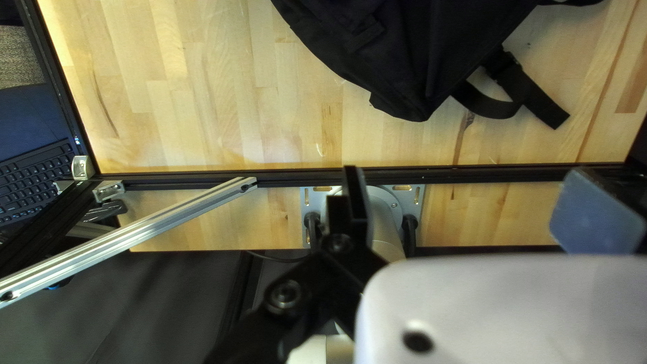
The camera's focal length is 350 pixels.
Point (x=362, y=82) sits 397 millimetres from the camera.
The Euclidean distance from point (x=362, y=82) to point (x=260, y=98) measures 144 millimetres.
From the lens, point (x=59, y=18) is about 422 millimetres away.
Between point (x=570, y=37) and point (x=122, y=189), the greater distance from the camera belongs to point (x=122, y=189).
In this photo, of point (x=260, y=98) and point (x=538, y=318), the more distant one is point (x=260, y=98).
